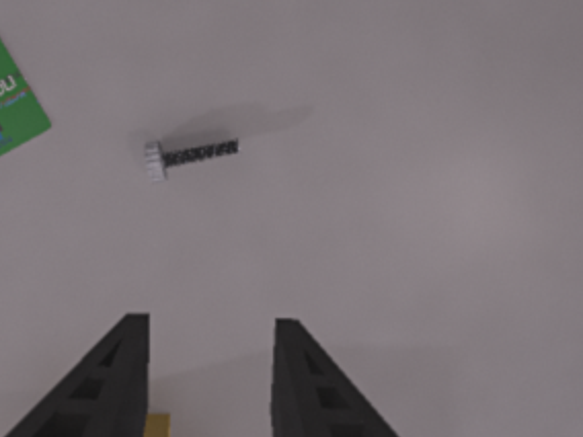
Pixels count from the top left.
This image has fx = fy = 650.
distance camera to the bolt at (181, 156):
28.6cm.
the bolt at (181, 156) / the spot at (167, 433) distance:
13.8cm.
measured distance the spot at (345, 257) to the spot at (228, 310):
6.3cm.
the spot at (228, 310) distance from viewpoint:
32.7cm.
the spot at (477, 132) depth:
31.3cm.
